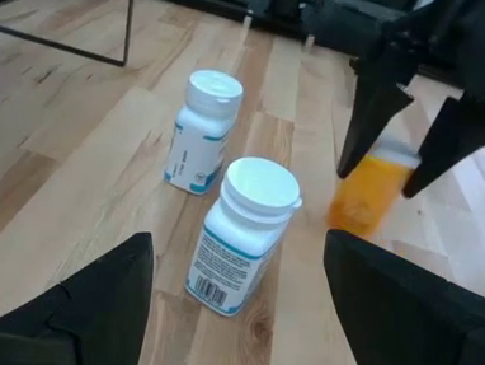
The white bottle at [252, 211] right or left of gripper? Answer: right
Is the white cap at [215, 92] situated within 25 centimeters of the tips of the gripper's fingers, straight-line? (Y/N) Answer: Y.
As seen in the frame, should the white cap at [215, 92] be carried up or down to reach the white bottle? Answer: down
